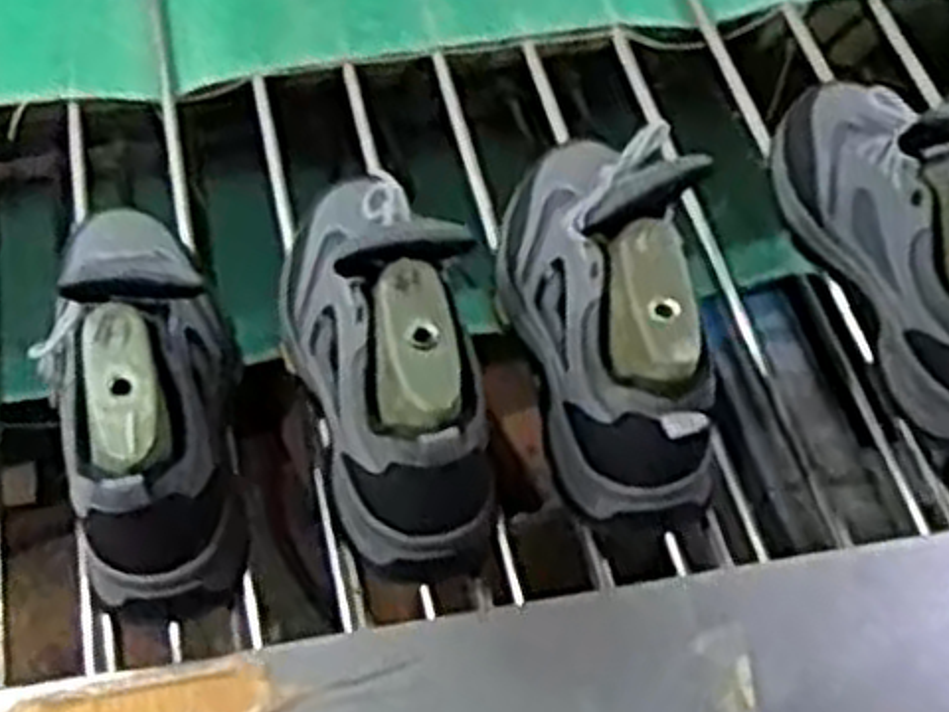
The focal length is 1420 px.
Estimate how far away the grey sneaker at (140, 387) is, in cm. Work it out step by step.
Edge pixels: (99, 211), (193, 610)
Physical size across the line of sight ≈ 23.9 cm
Apparent size = √((193 - 99)² + (610 - 211)²) = 410 px
Distance from the camera = focal length × physical size / apparent size = 1420 × 23.9 / 410 = 82.8 cm
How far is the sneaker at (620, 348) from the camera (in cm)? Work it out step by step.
Edge pixels: (600, 140), (607, 525)
Physical size across the line of sight ≈ 23.1 cm
Apparent size = √((607 - 600)² + (525 - 140)²) = 385 px
Distance from the camera = focal length × physical size / apparent size = 1420 × 23.1 / 385 = 85.2 cm
